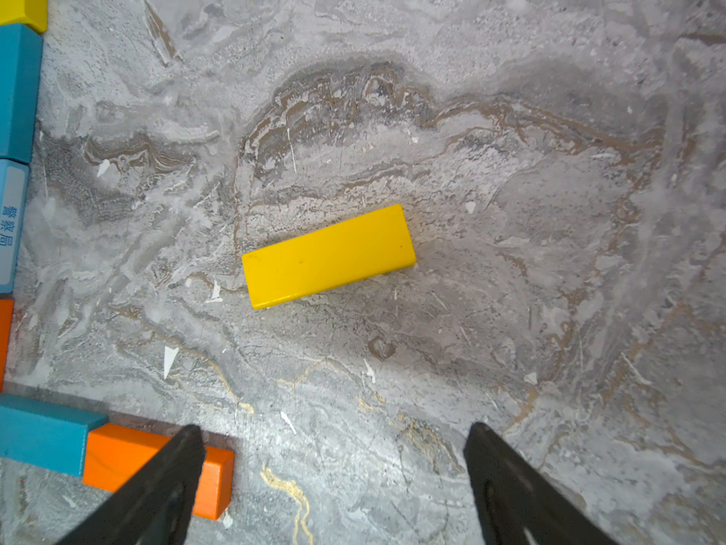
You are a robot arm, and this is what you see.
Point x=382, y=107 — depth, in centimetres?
About 17.8 cm
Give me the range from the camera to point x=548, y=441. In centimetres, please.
About 15.9 cm
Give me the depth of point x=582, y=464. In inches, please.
About 6.2 in
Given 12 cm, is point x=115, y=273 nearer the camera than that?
No
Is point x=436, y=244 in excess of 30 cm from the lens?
No
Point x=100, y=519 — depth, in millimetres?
About 57 mm
